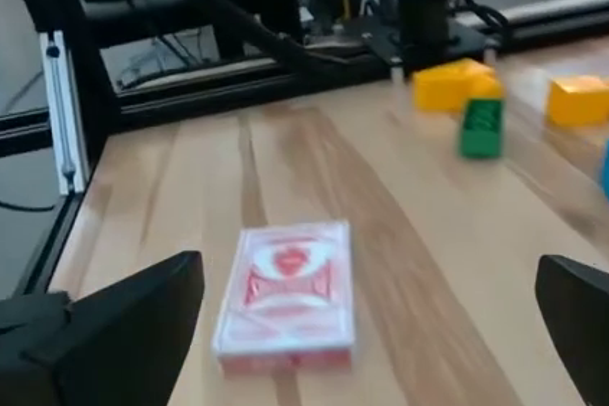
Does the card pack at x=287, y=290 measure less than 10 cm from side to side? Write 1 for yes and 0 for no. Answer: 1
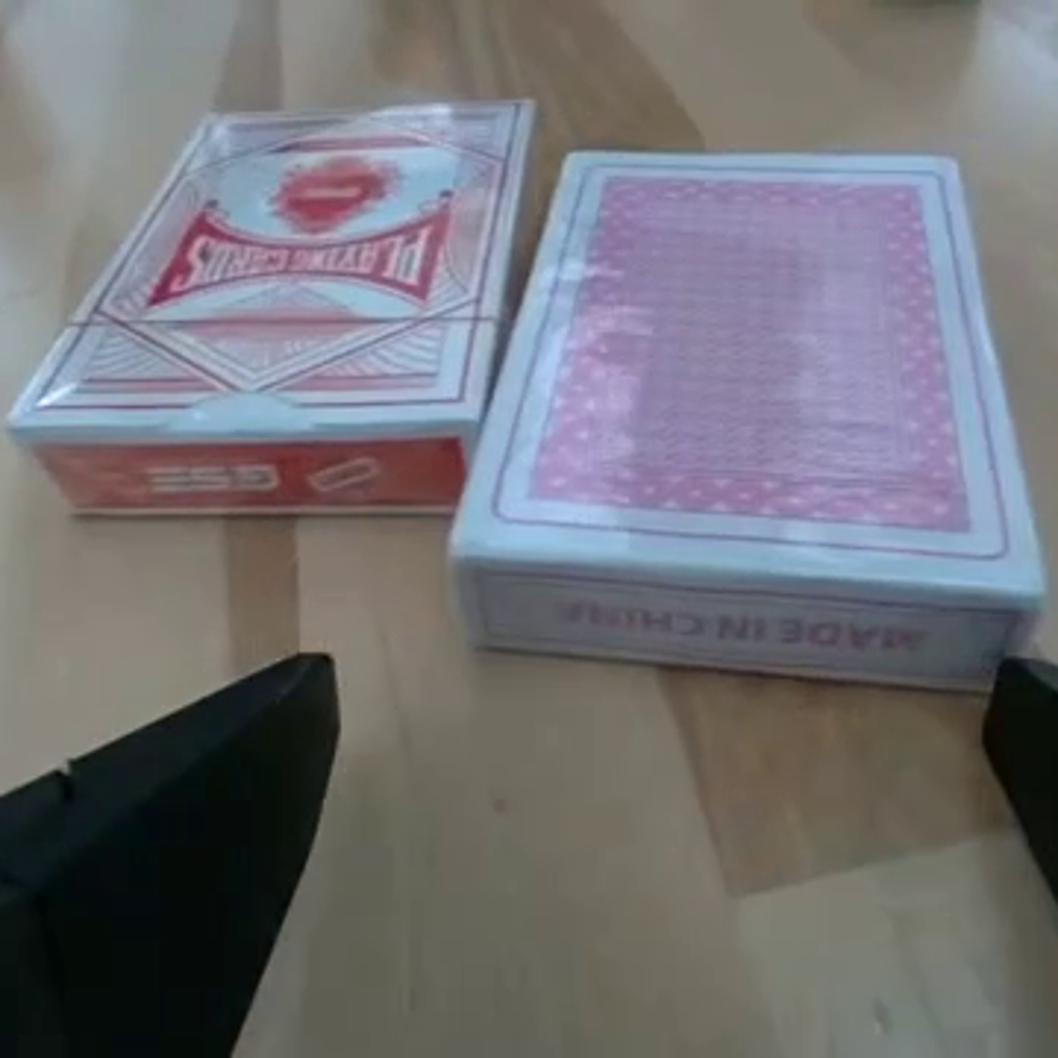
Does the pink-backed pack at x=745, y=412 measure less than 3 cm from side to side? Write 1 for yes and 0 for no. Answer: 0
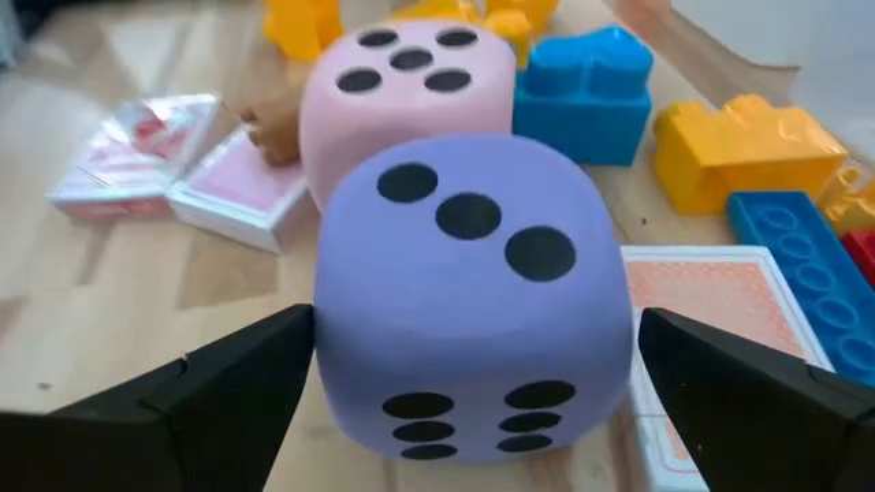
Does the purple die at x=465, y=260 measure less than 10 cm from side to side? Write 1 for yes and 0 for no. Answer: 1
